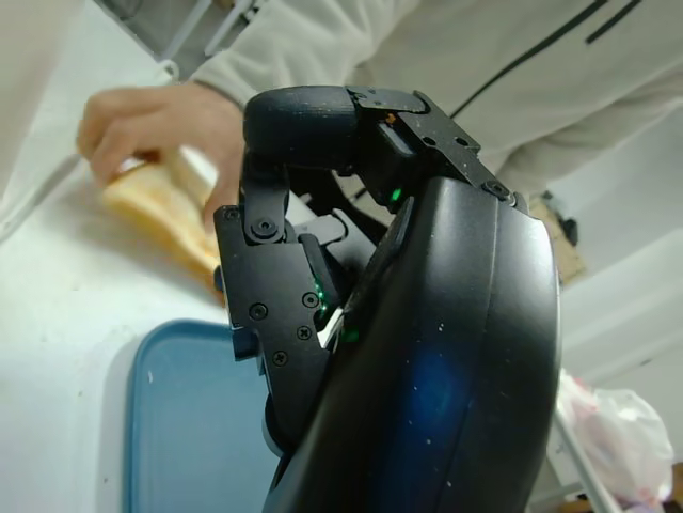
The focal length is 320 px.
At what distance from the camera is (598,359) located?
3599 millimetres

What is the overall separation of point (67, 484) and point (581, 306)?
187.67 inches

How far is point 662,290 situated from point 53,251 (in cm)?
482.9

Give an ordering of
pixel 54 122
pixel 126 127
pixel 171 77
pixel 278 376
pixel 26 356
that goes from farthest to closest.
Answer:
pixel 171 77 → pixel 54 122 → pixel 126 127 → pixel 26 356 → pixel 278 376

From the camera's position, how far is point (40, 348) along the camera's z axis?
0.161 m

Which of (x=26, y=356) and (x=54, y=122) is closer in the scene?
(x=26, y=356)

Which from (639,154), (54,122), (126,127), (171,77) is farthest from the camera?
(639,154)

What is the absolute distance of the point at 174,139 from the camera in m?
0.229

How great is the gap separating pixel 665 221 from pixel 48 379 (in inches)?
191.97

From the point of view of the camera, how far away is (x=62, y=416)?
15.0 cm

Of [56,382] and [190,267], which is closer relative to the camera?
[56,382]

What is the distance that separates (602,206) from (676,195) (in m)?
0.646

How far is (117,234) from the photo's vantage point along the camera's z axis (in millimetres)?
234

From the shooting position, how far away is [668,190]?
10.832 feet

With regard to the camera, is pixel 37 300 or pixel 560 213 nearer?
pixel 37 300

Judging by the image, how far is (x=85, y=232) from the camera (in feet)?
0.714

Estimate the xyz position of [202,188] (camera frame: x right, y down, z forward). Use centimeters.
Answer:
(-10.6, -5.2, 26.7)

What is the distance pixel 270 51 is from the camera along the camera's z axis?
0.276 meters

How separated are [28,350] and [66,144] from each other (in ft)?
0.557

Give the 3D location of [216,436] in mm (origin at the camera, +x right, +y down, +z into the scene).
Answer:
(-70, 114, 197)

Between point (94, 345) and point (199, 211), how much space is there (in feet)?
0.391

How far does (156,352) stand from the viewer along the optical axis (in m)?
0.202

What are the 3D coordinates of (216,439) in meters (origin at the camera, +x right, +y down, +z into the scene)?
(-0.070, 0.116, 0.196)
